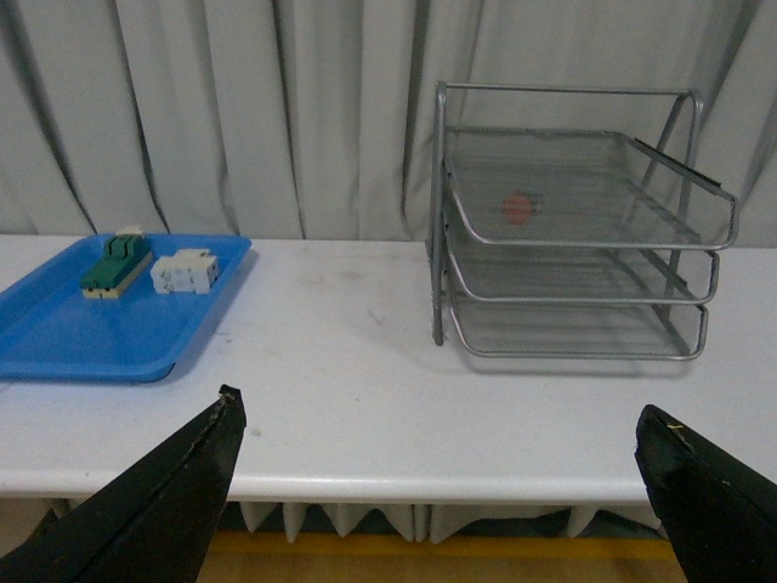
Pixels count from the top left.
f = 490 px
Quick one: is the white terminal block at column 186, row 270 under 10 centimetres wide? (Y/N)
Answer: Y.
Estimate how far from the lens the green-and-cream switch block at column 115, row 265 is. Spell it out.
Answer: Sixty-four centimetres.
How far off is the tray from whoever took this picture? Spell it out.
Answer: Fifty-six centimetres.
